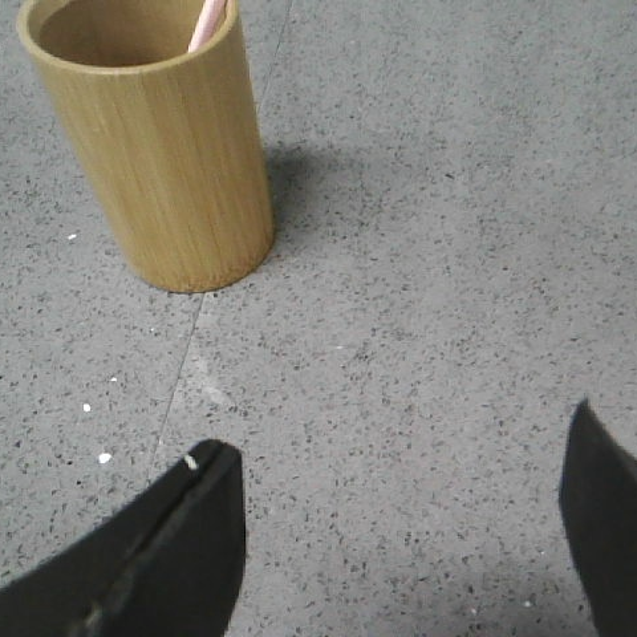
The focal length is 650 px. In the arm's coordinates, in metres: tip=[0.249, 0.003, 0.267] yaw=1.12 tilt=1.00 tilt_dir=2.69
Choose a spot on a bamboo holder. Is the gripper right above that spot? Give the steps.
Bamboo holder: pixel (158, 120)
Going straight down, the gripper lands: below the picture
Offset right in the picture ~ -0.088 m
Offset up in the picture ~ 0.161 m
Picture right, in the arm's axes = (cos(yaw), sin(yaw)) = (cos(1.12), sin(1.12)) = (0.436, 0.900)
Picture up, in the arm's axes = (-sin(yaw), cos(yaw)) = (-0.900, 0.436)
Move = offset right * picture right + offset up * picture up = -0.088 * (0.436, 0.900) + 0.161 * (-0.900, 0.436) = (-0.183, -0.009) m
New position = tip + move = (0.249, 0.003) + (-0.183, -0.009) = (0.066, -0.006) m
Distance to move = sqrt((-0.183)**2 + (-0.009)**2) = 0.183 m
Lined up (within 0.02 m)? 0.183 >= 0.02, so no
